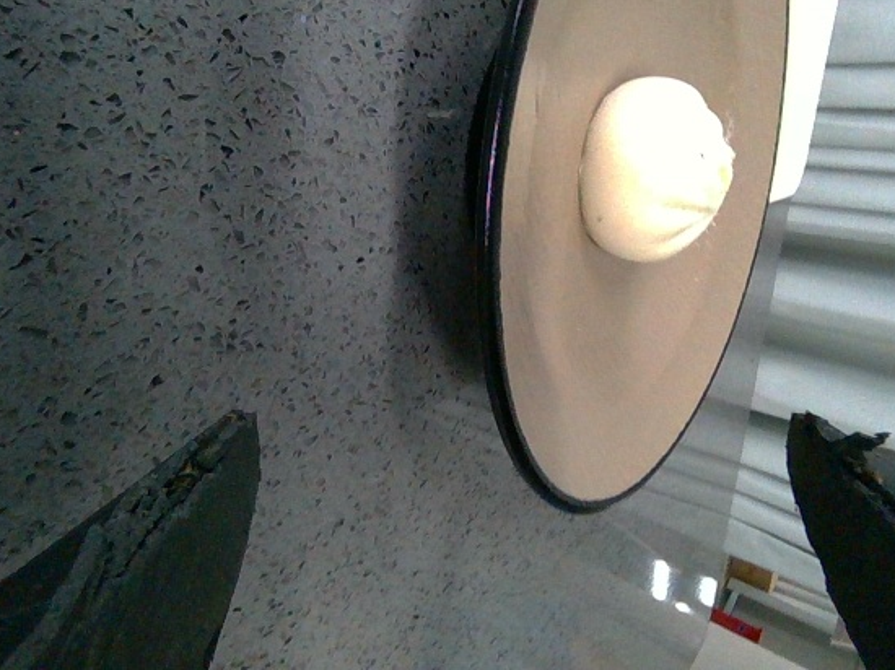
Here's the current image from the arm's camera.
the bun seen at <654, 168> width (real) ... 5 cm
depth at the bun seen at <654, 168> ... 19 cm
